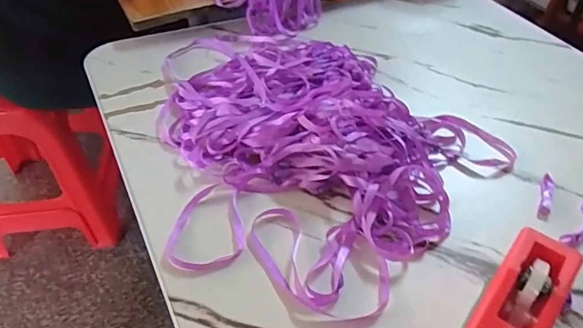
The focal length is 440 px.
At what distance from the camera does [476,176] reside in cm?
55.3

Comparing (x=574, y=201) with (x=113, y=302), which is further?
(x=113, y=302)

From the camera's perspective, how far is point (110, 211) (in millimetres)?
1420

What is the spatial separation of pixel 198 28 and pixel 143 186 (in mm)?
395

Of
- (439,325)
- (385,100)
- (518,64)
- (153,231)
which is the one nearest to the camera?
(439,325)

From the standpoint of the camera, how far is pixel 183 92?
2.090 ft

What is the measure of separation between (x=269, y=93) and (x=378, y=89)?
158 mm

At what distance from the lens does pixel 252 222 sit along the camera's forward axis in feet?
1.60

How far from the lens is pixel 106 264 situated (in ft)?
4.36

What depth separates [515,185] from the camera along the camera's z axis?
0.54m

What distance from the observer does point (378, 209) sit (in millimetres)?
484

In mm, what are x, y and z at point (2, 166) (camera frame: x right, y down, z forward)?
(-970, 10, 1579)

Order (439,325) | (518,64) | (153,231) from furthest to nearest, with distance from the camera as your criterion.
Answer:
(518,64) → (153,231) → (439,325)

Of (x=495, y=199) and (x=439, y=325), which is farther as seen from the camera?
(x=495, y=199)

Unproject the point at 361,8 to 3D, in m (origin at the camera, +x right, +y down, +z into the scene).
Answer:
(0.145, -0.320, 0.900)

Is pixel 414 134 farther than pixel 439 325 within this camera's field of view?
Yes

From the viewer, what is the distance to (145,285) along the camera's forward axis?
1272 mm

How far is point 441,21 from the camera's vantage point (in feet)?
2.83

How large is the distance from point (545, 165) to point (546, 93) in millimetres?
179

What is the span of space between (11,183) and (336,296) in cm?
155.7

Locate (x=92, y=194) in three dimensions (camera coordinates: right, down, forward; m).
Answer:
(-0.576, 0.089, 1.333)

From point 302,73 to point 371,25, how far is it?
0.820 ft

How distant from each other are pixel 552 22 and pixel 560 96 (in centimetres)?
123.2
